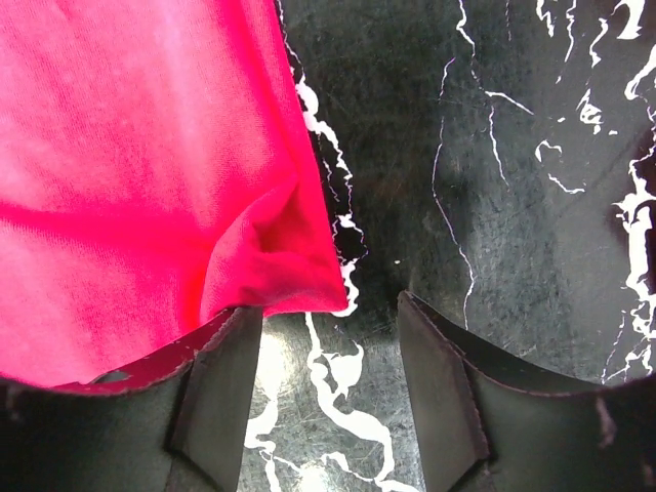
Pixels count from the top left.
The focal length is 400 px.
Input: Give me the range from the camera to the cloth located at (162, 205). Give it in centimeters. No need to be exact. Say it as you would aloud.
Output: Fourteen centimetres
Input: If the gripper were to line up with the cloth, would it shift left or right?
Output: Left
